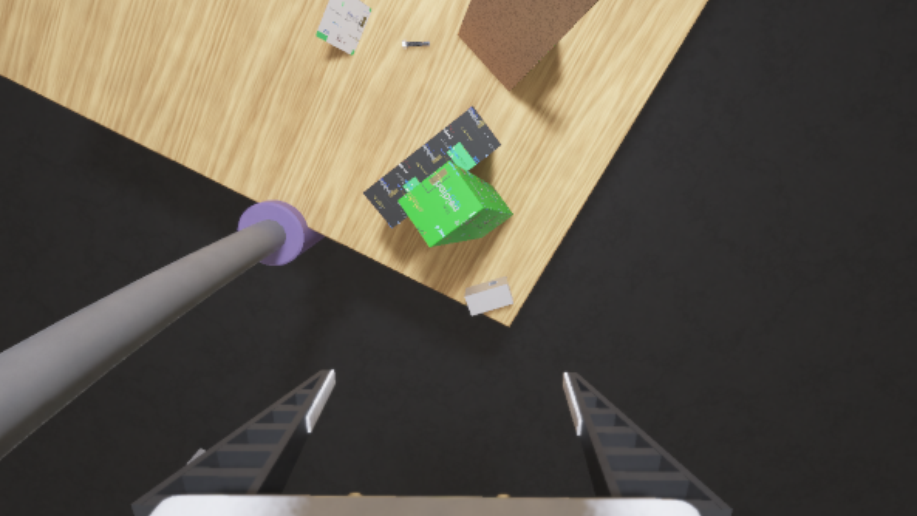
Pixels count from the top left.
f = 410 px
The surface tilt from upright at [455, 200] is 73°.
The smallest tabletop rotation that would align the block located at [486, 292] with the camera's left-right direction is 19°.
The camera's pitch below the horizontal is 71°.
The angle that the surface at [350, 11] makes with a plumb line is 27°.
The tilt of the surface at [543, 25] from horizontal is 71°.
